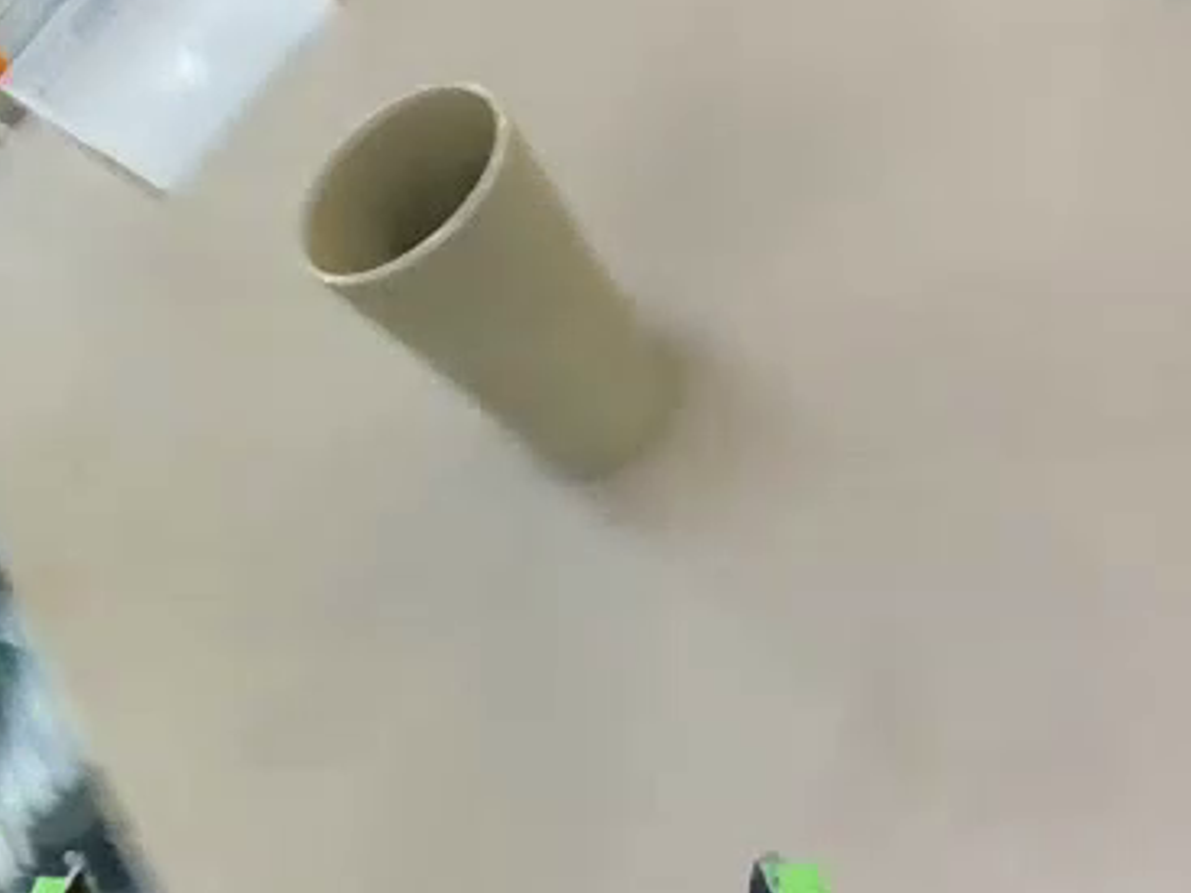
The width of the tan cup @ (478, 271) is 7.1 centimeters.
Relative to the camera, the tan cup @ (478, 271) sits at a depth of 37.1 centimeters.
